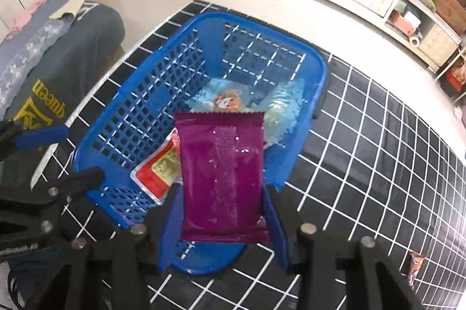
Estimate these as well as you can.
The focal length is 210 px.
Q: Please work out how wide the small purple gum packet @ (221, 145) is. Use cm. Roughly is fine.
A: Roughly 4 centimeters.
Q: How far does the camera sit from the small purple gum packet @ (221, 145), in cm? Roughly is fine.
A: Roughly 11 centimeters.
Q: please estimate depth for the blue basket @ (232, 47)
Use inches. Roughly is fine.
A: The camera is 10 inches from the blue basket @ (232, 47).
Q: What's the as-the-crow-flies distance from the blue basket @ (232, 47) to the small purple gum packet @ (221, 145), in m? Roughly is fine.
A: roughly 0.20 meters
